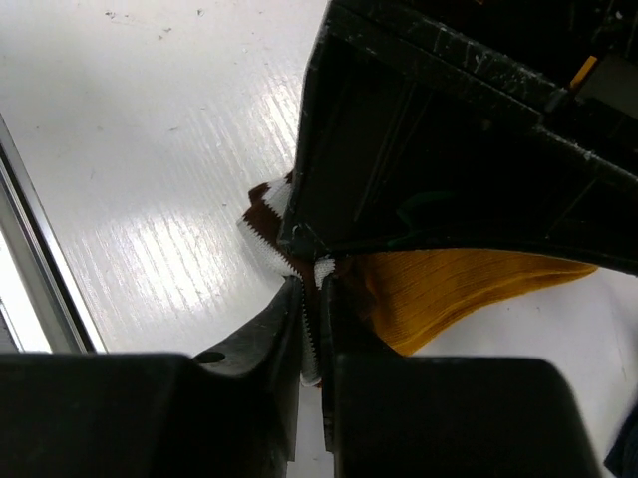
Prompt: i need the depth for the surface at (275, 81)
Use centimetres. Just the number.
Response: 16.8

Prompt: Compute the depth of the surface at (160, 201) in camera coordinates. Use centimetres. Just the number.
Response: 15.7

Prompt: i need the depth for the surface at (93, 120)
Use centimetres. Just the number.
Response: 15.8

